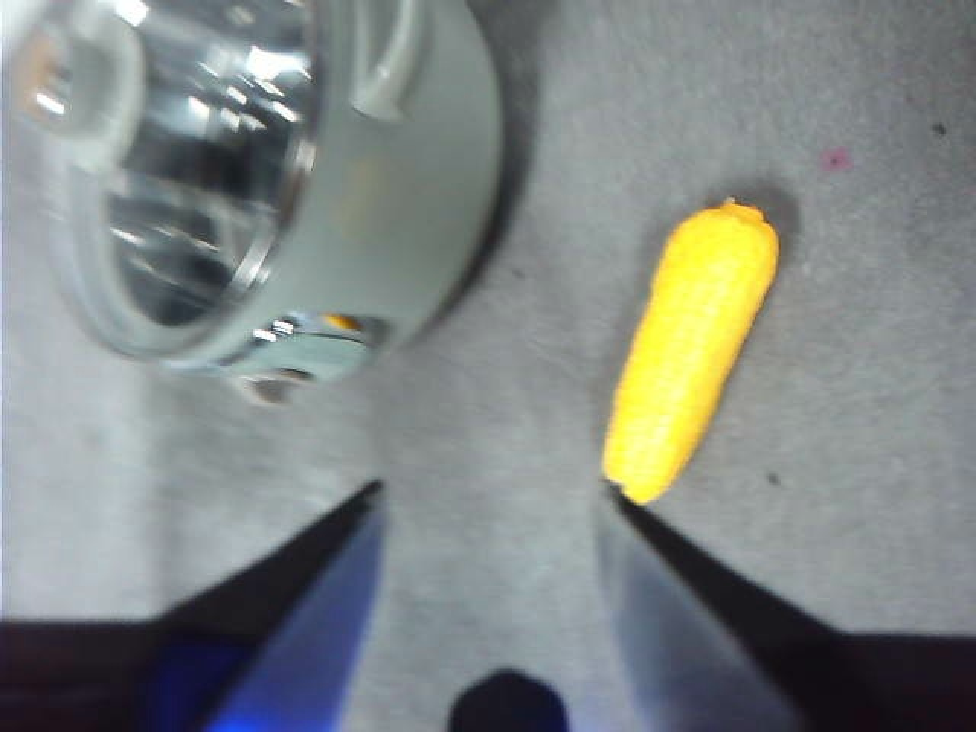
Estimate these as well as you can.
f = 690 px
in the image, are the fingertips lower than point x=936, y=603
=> no
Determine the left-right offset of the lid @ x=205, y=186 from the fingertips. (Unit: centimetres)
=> left by 17.0 cm
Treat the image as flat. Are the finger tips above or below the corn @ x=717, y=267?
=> below
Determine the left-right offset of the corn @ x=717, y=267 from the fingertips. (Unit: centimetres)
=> right by 8.6 cm
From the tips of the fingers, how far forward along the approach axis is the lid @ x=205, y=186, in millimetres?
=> 305 mm
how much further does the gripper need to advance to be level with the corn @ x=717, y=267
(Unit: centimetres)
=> 16.6 cm
